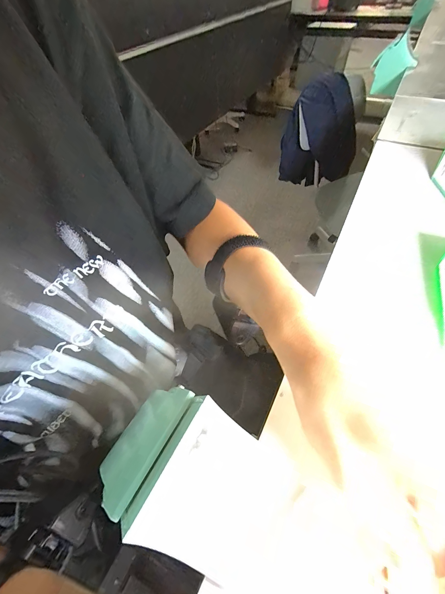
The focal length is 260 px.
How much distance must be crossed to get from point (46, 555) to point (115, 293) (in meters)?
0.207

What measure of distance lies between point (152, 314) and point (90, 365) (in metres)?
0.085

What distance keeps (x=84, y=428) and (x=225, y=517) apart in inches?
7.87

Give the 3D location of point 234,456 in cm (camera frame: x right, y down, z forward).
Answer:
(0.8, 11.0, 17.7)

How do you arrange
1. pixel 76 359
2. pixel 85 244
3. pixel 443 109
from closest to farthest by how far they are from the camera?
pixel 85 244 → pixel 76 359 → pixel 443 109

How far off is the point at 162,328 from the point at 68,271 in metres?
0.109

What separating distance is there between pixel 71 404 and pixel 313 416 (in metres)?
0.266

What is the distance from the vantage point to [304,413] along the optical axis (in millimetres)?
136

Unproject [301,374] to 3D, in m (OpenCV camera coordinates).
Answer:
(0.042, 0.042, 0.139)

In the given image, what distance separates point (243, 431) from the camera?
0.593 ft

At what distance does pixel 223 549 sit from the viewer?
15.8 cm

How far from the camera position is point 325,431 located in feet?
0.406

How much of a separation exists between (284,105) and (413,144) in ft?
7.871

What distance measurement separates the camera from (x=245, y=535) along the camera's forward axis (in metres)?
0.167

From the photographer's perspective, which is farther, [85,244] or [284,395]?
[284,395]

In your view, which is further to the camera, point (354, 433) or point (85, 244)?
point (85, 244)

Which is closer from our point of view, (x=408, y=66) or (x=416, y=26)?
(x=408, y=66)

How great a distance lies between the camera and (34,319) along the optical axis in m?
0.219

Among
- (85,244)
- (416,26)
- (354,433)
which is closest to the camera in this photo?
(354,433)

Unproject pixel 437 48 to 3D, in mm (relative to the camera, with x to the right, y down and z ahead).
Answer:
(678, -783, 811)

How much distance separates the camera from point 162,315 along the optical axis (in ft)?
0.908

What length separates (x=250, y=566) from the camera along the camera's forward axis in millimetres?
160

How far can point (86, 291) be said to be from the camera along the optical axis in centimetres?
22.6
